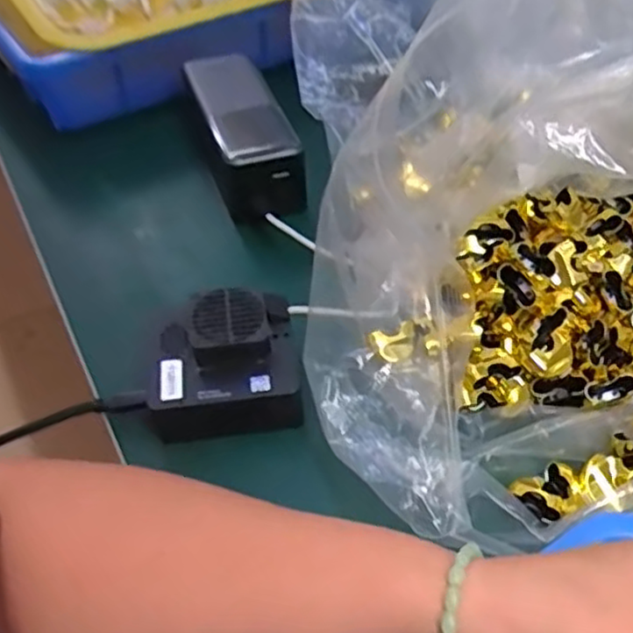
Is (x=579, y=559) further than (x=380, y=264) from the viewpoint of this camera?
No

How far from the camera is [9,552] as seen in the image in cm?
26.9

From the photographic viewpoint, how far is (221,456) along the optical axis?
39.0 cm

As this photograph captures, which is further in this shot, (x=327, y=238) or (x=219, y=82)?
(x=219, y=82)

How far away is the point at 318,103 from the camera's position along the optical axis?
51.4 centimetres

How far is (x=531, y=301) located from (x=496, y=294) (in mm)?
20

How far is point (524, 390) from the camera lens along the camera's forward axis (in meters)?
0.36

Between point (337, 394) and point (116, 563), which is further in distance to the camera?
point (337, 394)

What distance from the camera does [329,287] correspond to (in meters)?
0.37

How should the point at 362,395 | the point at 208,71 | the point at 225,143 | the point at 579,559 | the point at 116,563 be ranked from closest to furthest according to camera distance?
the point at 579,559 < the point at 116,563 < the point at 362,395 < the point at 225,143 < the point at 208,71

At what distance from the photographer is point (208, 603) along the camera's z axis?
24.7 centimetres

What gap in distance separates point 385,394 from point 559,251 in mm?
136

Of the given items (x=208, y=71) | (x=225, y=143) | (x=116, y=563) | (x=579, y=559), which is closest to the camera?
(x=579, y=559)

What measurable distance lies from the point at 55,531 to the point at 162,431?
98mm

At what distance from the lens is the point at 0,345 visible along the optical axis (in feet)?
4.52

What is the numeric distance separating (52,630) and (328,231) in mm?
211

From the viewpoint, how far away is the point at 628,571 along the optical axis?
0.21m

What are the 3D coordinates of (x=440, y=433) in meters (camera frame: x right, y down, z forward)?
(0.062, 0.059, 0.327)

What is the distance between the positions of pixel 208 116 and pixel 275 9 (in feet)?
0.49

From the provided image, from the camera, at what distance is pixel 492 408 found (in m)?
0.35

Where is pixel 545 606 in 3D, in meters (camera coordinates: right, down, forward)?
(0.077, 0.098, 0.213)

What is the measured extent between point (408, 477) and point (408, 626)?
9.8 centimetres

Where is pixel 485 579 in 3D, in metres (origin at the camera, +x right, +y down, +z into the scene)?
(0.059, 0.092, 0.224)
